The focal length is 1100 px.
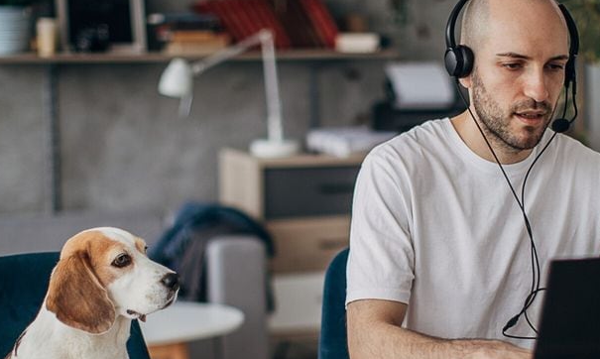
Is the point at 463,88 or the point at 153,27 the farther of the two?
the point at 153,27

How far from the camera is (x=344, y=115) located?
4823 mm

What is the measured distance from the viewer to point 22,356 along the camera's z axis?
160 centimetres

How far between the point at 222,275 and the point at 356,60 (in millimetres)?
1462

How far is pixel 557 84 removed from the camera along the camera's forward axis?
5.91 feet

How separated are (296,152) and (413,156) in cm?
255

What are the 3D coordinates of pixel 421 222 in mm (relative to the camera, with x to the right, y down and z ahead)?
(200, 71, 1807)

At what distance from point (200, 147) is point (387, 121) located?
79cm

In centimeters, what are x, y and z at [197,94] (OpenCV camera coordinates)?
(-42, -35, 462)

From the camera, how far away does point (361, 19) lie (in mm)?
4620

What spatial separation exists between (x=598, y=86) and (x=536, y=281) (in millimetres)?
3344

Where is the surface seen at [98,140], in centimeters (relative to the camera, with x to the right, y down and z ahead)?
(-82, -16, 452)

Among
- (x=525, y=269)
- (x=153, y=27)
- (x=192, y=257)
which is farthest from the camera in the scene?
(x=153, y=27)

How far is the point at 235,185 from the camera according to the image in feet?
14.5

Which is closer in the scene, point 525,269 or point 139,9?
point 525,269

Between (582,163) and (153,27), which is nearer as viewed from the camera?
(582,163)

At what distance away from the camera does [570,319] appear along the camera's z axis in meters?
1.15

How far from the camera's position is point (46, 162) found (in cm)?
446

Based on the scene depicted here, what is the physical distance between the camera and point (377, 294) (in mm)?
1697

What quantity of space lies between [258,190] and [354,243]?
240cm

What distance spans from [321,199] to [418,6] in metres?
1.10

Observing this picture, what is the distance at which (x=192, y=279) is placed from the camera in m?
3.80

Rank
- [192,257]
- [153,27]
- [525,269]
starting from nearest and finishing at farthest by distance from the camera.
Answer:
[525,269] < [192,257] < [153,27]
